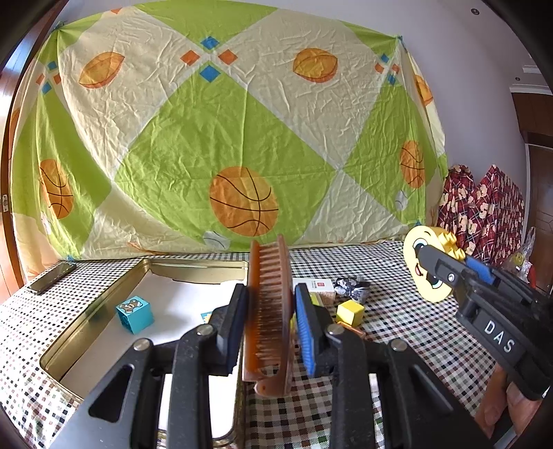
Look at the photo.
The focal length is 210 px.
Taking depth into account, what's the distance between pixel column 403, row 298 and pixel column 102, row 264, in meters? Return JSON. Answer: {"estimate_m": 0.669}
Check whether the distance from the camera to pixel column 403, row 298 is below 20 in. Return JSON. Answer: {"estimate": true}
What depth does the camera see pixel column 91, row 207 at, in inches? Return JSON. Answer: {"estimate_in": 14.8}
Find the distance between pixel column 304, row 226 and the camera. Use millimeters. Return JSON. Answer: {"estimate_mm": 515}
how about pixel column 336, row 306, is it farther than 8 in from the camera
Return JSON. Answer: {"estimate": true}
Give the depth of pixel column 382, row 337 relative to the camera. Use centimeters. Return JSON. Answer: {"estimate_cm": 22.5}
